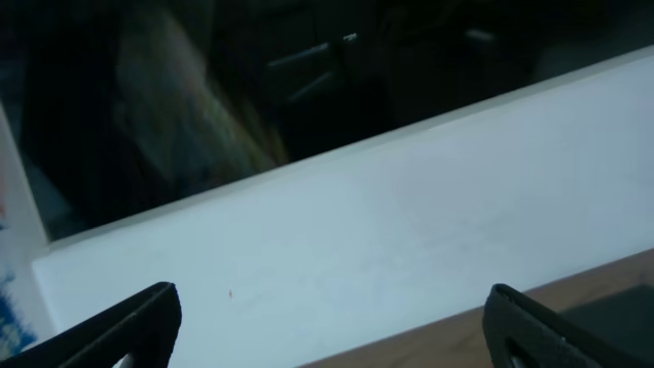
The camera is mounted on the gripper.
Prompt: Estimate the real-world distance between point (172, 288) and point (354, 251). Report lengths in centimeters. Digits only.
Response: 57.6

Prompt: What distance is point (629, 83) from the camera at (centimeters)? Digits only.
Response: 63.0

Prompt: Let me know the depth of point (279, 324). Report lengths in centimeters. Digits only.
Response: 65.6

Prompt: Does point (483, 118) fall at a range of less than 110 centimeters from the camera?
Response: Yes

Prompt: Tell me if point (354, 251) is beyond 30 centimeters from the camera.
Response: Yes

